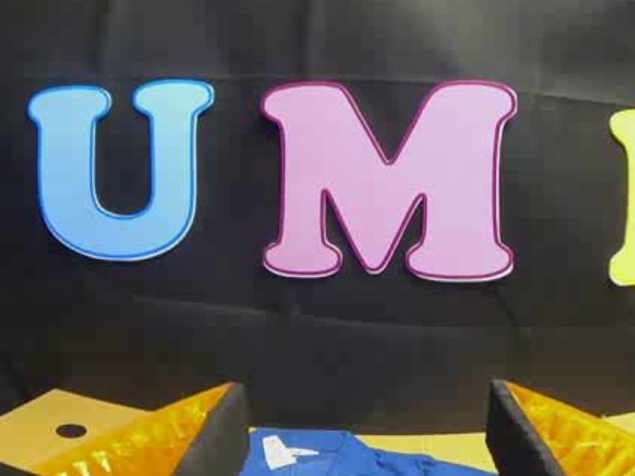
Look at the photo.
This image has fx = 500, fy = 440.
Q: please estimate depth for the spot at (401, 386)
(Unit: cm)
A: Roughly 72.4 cm.
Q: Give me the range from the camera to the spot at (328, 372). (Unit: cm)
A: Roughly 73.6 cm.
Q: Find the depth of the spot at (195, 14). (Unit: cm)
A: Roughly 68.4 cm.
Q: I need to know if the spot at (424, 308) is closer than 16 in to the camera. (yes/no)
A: No.
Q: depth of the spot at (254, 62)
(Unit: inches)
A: Roughly 26.7 in.
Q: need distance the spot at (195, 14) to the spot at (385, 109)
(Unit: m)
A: Roughly 0.360 m.
